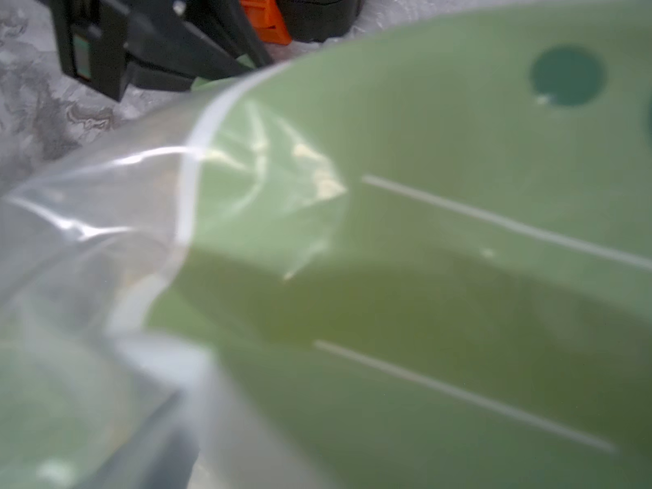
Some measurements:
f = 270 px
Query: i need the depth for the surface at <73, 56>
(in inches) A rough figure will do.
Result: 5 in
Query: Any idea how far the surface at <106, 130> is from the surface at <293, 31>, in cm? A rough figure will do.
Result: 18 cm
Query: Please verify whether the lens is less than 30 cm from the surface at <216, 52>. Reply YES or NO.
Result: YES
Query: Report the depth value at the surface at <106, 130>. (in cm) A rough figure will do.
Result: 23 cm
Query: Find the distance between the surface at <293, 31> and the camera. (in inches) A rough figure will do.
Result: 9 in
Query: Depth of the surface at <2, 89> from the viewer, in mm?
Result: 264 mm
